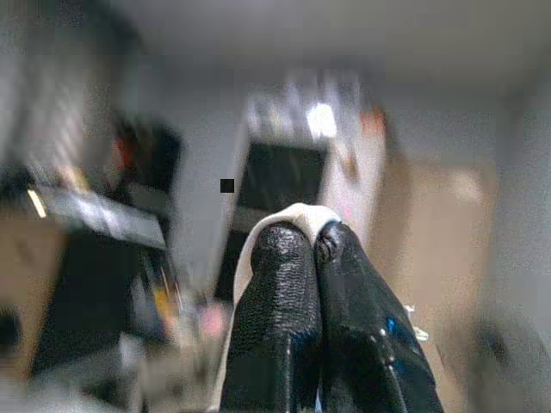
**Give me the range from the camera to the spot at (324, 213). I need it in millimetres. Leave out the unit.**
92

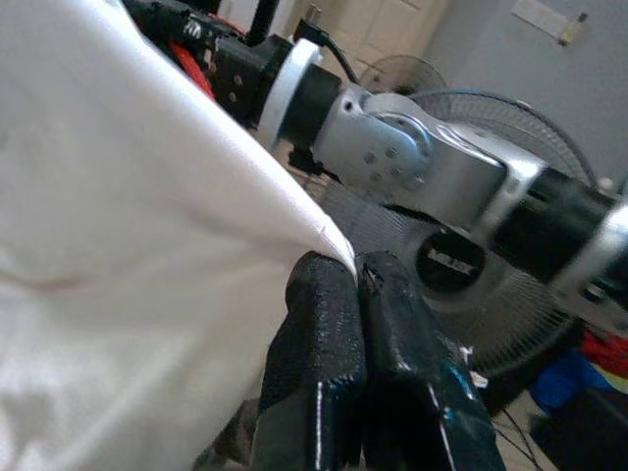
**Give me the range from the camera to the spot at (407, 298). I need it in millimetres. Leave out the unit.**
70

